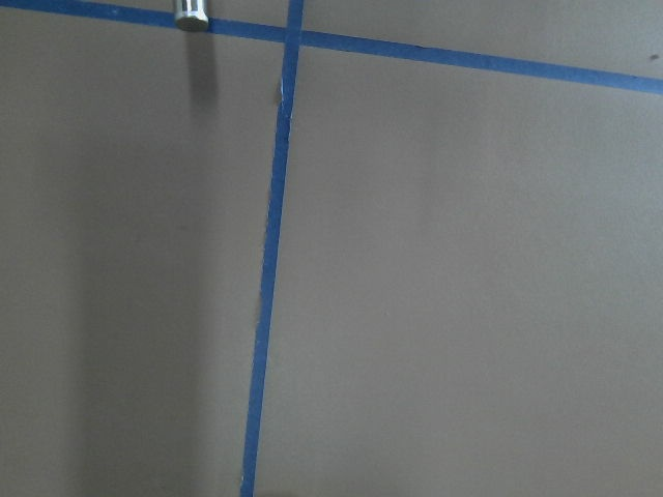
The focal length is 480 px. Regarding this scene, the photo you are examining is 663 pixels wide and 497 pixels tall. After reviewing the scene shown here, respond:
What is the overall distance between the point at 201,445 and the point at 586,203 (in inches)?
13.16

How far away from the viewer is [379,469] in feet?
1.190

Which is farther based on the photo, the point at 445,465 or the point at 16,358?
the point at 445,465

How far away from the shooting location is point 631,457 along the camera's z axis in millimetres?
377

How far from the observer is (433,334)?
1.163 feet

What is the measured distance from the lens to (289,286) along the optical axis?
0.343m

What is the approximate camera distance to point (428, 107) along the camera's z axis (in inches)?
13.25

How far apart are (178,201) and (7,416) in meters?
0.196

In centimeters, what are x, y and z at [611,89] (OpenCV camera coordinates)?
(20.2, -11.4, 34.5)

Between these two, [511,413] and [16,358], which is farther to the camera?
[511,413]

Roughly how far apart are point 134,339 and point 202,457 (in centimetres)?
10.1

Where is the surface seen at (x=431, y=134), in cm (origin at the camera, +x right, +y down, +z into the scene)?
(7.0, -8.0, 33.9)

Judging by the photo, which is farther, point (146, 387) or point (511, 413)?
point (511, 413)

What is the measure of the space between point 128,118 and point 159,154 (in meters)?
0.031

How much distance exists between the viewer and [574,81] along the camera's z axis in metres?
0.343

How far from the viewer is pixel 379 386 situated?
0.356 metres

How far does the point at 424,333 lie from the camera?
354mm

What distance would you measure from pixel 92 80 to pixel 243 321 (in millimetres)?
192

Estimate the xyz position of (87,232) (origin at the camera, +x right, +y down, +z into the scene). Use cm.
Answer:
(-16.8, -1.0, 32.8)

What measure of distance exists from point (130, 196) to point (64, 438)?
0.593 ft

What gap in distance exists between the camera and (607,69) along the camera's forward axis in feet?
1.127
